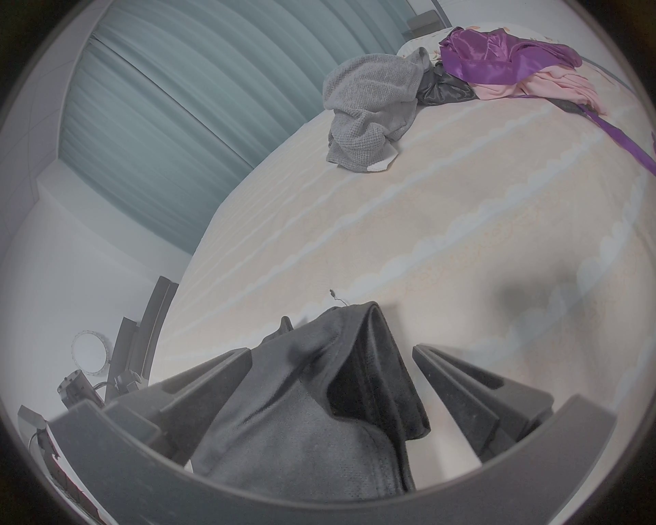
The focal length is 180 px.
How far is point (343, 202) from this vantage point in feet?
0.67

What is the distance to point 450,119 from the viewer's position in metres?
0.16

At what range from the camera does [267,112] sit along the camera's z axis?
0.97 meters

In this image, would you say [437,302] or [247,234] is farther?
[247,234]

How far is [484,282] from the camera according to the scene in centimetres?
8.3

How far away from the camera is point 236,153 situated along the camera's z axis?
46.41 inches

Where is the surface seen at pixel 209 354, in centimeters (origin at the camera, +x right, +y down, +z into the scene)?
(-19.1, 14.7, 23.3)

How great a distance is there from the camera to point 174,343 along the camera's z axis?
40.0 centimetres

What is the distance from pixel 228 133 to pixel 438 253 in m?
1.58

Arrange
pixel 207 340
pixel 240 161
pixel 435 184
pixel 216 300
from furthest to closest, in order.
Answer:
1. pixel 240 161
2. pixel 216 300
3. pixel 207 340
4. pixel 435 184

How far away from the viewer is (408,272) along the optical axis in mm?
117

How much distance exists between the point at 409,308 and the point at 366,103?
0.773ft

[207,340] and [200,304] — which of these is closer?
[207,340]

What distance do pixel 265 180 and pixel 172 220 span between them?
6.139 feet

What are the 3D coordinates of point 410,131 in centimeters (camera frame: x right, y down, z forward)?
(11.8, -18.7, 20.2)

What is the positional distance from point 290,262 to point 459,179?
19.4 centimetres

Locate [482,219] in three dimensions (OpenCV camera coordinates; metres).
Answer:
(0.108, -0.030, 0.098)

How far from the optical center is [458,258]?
9.9 cm

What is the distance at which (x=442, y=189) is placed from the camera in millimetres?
129

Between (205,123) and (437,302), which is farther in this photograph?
(205,123)

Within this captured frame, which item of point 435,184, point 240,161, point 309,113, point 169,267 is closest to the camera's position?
point 435,184

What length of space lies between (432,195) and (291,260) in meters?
0.16

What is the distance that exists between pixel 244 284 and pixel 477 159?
0.33 metres
